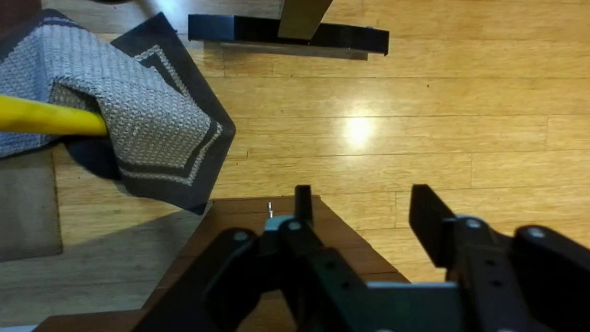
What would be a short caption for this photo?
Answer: Black gripper above a shiny wooden floor
The point at (296, 250) and the plank floor near (444, 124): which of them is farther from the lens?
Answer: The plank floor near (444, 124) is the more distant one.
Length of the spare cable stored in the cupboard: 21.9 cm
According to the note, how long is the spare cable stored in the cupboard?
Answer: 21.9 cm
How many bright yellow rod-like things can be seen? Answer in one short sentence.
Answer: There is one bright yellow rod-like thing.
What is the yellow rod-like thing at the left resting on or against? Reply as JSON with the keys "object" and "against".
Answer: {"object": "yellow rod-like thing", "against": "grey and black woven cloth"}
